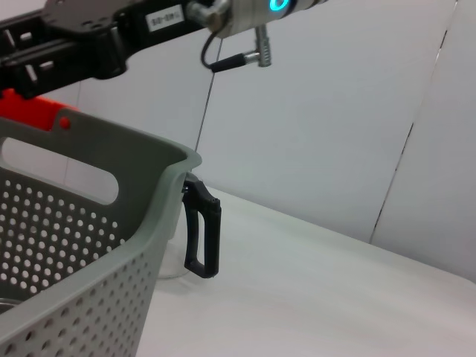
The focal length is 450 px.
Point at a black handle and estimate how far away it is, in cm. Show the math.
Position in the image: (198, 200)
Edges: (202, 182), (202, 277)
Span in the image = 277 − 182 = 95 px
True span ≈ 10.7 cm
Distance from the camera = focal length × true span ÷ span in the image = 450 × 10.7 ÷ 95 = 50.7 cm
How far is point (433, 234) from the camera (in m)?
0.84
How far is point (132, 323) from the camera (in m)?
0.28
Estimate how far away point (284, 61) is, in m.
0.85
